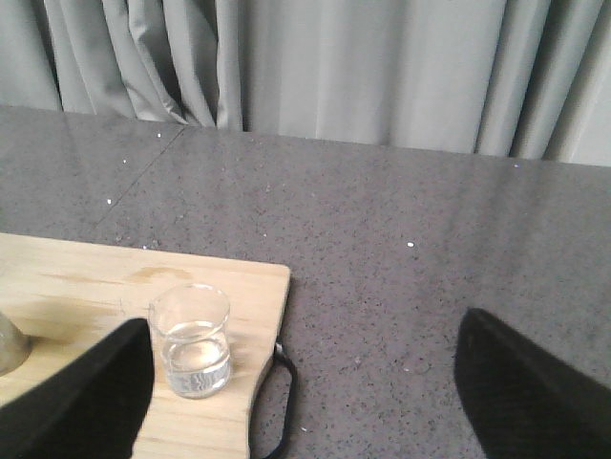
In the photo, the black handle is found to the left of the gripper.
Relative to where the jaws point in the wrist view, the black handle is 14.9 cm down.
